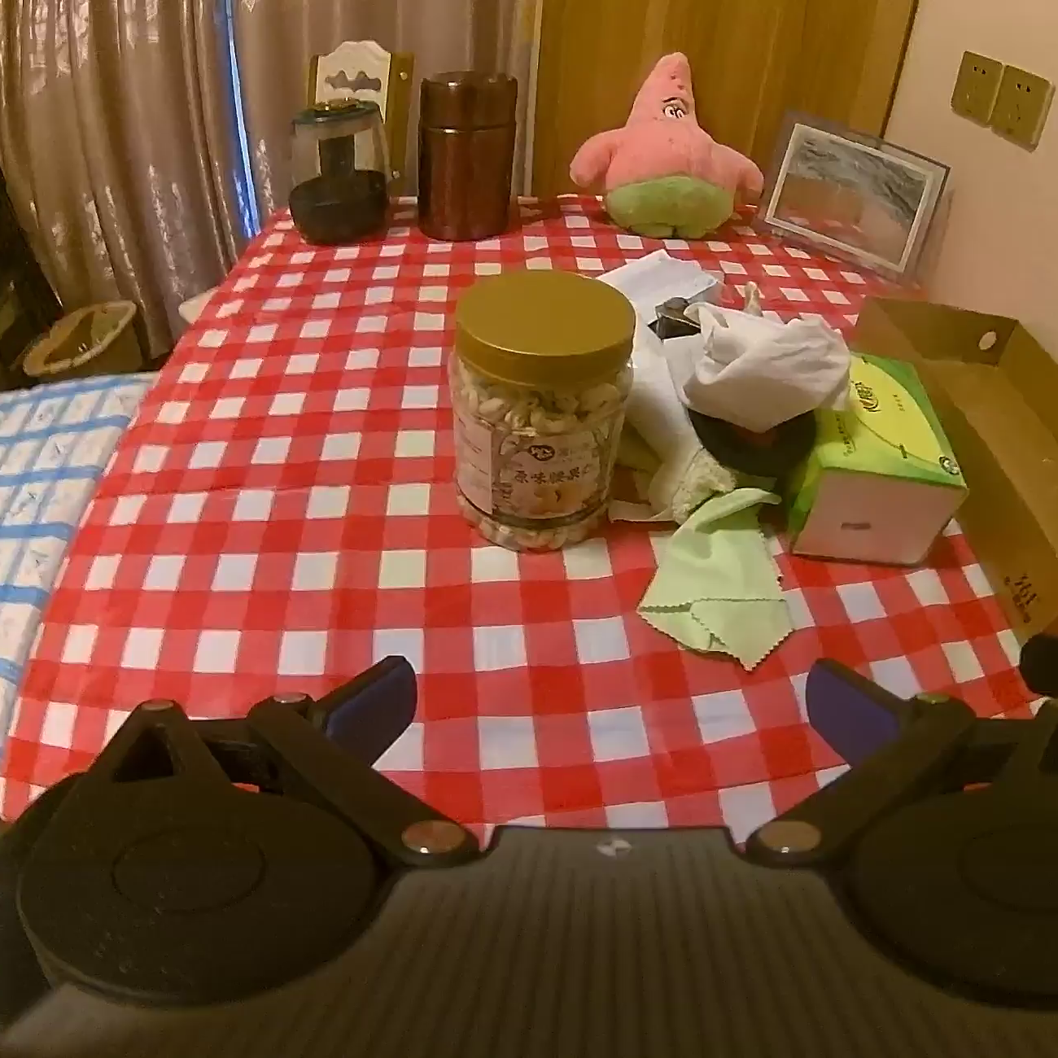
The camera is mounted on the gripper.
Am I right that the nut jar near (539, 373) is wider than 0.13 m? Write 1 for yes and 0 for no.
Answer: 0
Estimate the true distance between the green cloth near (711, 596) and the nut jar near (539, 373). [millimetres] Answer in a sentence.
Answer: The direct distance between the green cloth near (711, 596) and the nut jar near (539, 373) works out to 154 mm.
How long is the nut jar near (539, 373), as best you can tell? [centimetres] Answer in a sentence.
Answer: The overall length of the nut jar near (539, 373) works out to 16.2 cm.
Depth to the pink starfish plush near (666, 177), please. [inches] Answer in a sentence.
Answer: The depth of the pink starfish plush near (666, 177) is 23.9 in.
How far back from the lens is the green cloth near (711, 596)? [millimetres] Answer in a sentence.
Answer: The distance between the lens and the green cloth near (711, 596) is 335 mm.
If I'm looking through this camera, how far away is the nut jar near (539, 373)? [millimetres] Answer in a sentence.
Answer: Seen from the camera, the nut jar near (539, 373) lies at a depth of 276 mm.
